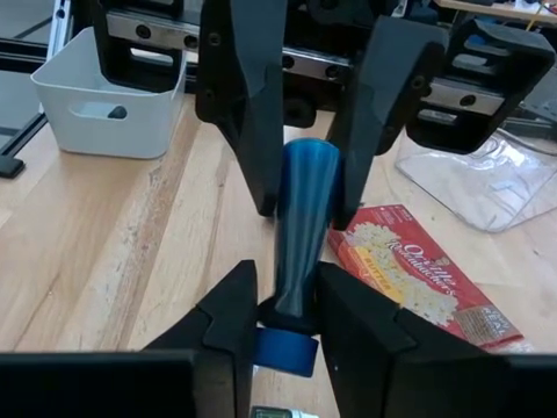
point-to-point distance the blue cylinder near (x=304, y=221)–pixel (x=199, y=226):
10.1 inches
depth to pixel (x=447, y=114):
7.3 inches
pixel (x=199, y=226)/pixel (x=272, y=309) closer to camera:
Pixel (x=272, y=309)
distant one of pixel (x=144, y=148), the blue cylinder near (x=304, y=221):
Pixel (x=144, y=148)
